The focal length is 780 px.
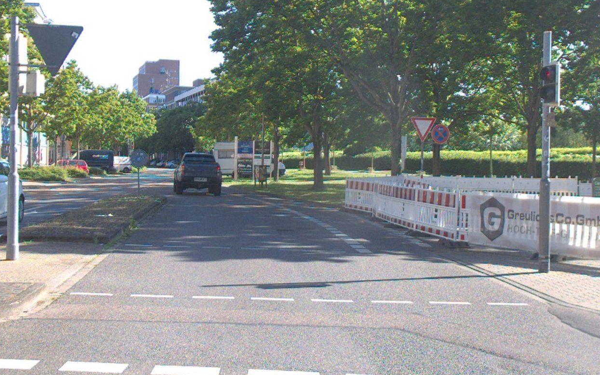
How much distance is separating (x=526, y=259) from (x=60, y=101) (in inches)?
2040

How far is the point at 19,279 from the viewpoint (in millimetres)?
9394

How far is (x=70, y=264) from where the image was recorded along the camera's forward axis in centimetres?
1087

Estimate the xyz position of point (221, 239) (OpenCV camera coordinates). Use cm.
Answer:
(-153, 97, 1513)

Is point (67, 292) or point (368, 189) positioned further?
point (368, 189)

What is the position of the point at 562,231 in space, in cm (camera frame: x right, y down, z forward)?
(386, 60, 1169)

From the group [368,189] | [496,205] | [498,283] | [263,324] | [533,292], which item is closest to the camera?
[263,324]

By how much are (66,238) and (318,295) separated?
6.35 m

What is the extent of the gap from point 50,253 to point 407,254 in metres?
5.91

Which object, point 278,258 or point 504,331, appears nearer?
point 504,331

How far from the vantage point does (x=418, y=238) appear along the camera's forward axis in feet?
53.2

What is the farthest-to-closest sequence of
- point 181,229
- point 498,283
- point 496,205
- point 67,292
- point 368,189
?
point 368,189 > point 181,229 > point 496,205 > point 498,283 > point 67,292

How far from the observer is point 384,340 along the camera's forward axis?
6.80 meters

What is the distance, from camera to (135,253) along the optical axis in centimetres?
1247

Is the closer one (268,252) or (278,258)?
(278,258)

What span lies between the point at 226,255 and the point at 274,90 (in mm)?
26948

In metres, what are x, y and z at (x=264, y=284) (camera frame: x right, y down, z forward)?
(-0.45, 1.16, 9.81)

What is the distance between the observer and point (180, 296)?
8662mm

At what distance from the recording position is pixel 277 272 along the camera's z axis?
10712 mm

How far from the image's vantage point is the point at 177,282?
31.7ft

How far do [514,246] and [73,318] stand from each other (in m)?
10.1

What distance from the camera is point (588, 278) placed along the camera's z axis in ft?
35.6

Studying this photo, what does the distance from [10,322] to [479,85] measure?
4135cm
